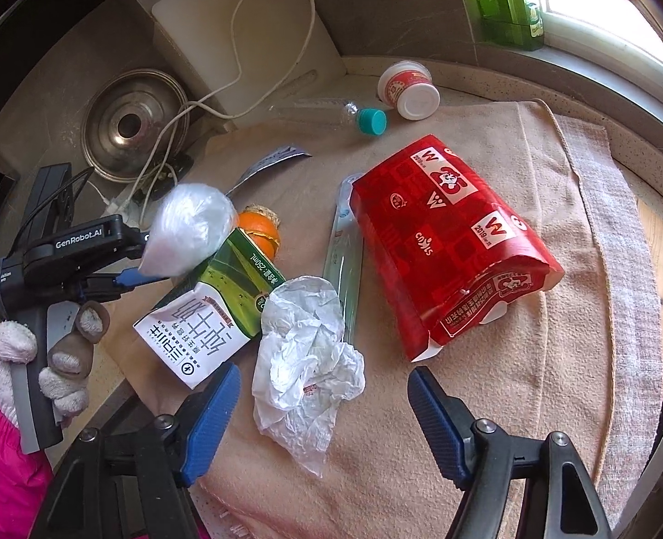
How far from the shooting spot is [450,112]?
29.2 centimetres

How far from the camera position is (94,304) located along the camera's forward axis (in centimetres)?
15.6

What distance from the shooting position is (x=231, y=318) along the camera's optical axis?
0.184 meters

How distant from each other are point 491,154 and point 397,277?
0.578ft

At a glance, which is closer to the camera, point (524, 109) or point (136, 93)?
point (524, 109)

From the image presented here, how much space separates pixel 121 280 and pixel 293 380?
0.644 ft

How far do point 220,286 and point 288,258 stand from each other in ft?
0.265

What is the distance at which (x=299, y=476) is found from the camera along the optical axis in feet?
0.432

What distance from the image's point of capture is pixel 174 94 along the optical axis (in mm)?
526

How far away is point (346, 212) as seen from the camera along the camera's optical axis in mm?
251

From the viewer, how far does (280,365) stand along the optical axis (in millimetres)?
146

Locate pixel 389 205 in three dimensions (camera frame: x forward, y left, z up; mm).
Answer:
(170, -36, 40)

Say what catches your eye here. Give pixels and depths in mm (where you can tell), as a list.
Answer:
- long clear packet (343, 257)
- red snack box (451, 243): 133 mm
- orange peel (261, 229): 231 mm
- crumpled white wrapper (304, 363): 149 mm
- metal lid (132, 121): 487 mm
- milk carton (217, 308): 183 mm

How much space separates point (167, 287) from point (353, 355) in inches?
10.61

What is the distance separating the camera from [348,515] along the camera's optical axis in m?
0.109

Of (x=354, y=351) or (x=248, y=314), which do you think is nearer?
(x=354, y=351)

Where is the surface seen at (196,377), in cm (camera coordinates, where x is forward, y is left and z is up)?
(17.4, 9.6, -7.5)
